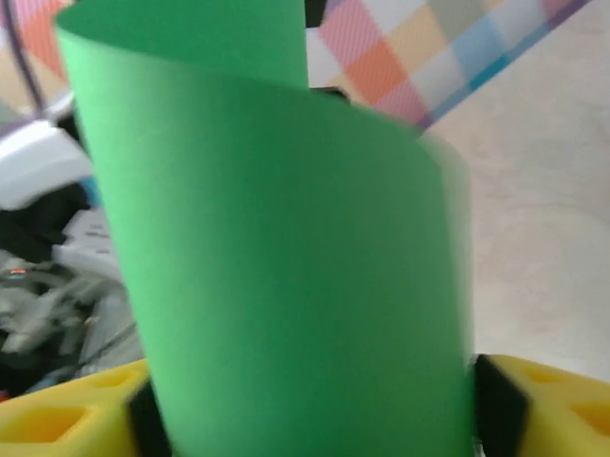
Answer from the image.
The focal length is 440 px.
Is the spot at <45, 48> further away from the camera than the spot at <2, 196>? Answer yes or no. Yes.
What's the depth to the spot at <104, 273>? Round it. 49cm.
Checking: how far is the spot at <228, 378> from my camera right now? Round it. 7cm.
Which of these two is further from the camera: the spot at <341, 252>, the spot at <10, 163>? The spot at <10, 163>.
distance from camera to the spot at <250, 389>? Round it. 7cm.
